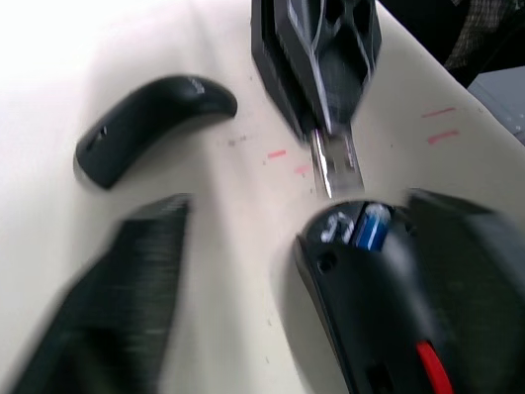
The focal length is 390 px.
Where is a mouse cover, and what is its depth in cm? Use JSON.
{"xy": [147, 120], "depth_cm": 25.3}
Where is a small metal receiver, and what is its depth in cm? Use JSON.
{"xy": [333, 159], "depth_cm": 9.6}
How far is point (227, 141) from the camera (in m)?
0.261
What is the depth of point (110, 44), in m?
0.370
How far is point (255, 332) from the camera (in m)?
0.176
